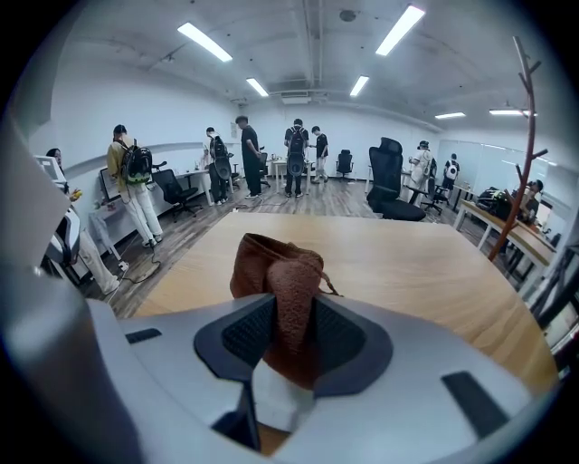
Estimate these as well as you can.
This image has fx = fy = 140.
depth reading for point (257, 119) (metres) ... 4.2
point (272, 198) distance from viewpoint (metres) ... 3.1
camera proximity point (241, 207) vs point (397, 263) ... point (397, 263)
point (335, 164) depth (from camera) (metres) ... 4.7
